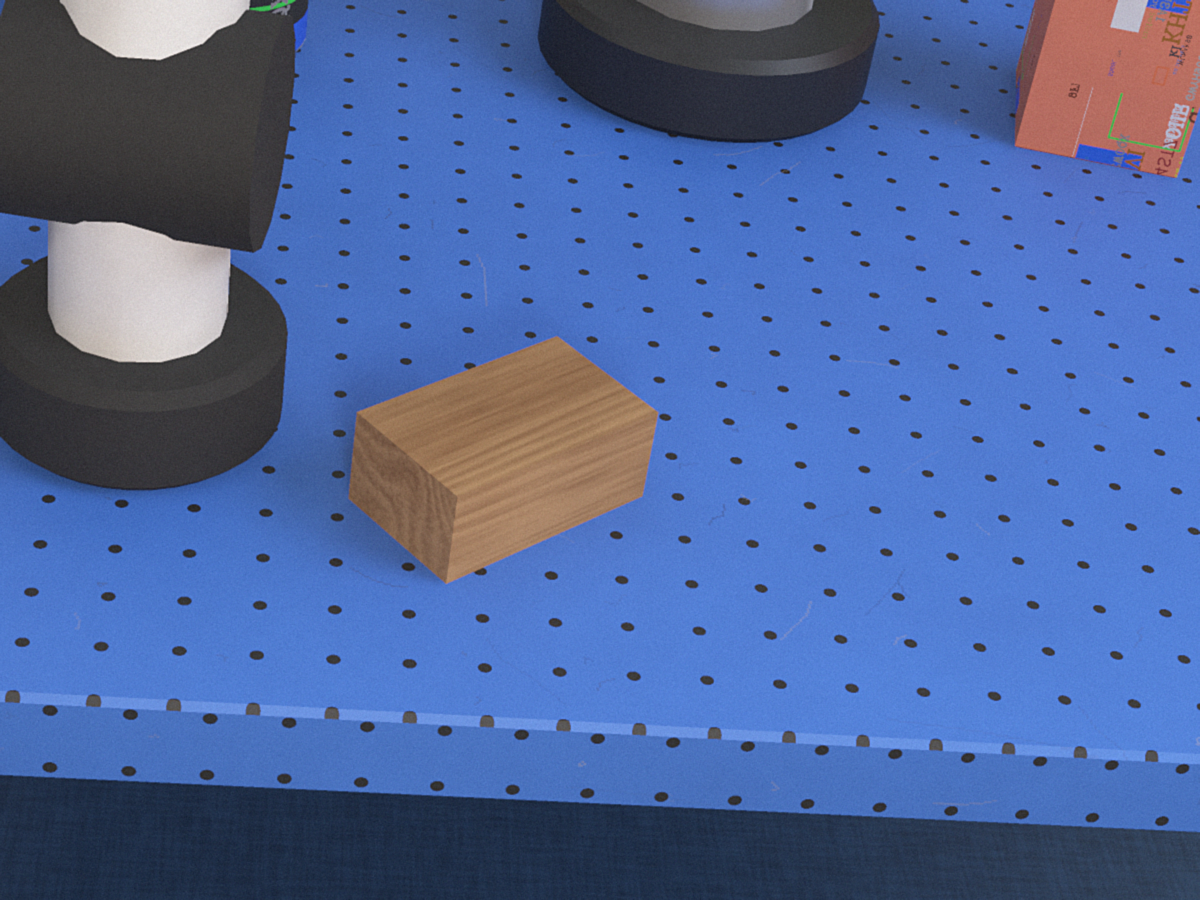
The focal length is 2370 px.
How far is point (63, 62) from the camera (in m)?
0.622
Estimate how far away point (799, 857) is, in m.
1.479
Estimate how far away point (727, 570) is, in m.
0.691
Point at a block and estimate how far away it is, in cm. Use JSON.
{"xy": [500, 457], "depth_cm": 66.7}
